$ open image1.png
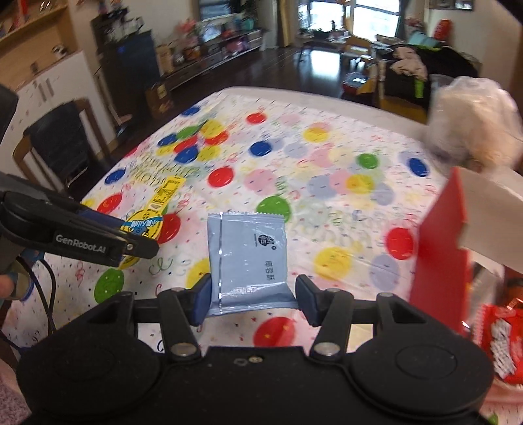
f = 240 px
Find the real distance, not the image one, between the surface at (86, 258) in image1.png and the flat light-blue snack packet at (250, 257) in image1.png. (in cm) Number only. 9.9
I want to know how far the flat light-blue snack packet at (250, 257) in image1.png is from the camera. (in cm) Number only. 14.8
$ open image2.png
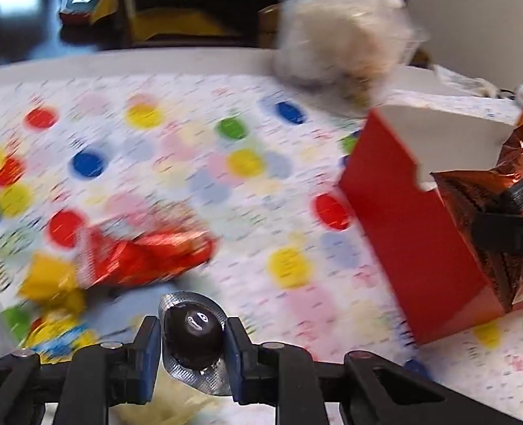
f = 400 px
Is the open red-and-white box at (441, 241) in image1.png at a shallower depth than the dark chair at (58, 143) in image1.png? Yep
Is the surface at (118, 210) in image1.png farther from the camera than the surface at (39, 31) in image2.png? Nope
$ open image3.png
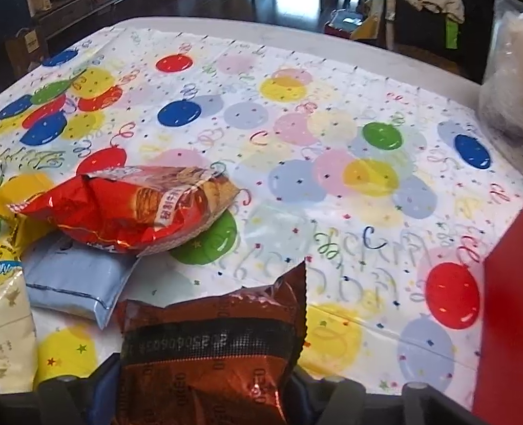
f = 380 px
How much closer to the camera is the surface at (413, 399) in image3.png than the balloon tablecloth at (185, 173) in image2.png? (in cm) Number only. 33.5
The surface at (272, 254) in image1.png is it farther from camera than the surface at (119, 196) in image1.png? Nope
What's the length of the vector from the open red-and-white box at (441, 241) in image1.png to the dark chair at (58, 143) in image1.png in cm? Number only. 126.2
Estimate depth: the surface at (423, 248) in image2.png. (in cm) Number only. 33.0
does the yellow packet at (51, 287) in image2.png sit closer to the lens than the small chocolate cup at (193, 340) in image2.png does Nope
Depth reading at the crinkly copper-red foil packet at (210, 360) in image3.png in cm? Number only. 10.8
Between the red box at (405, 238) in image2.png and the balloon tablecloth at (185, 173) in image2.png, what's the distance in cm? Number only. 22.9
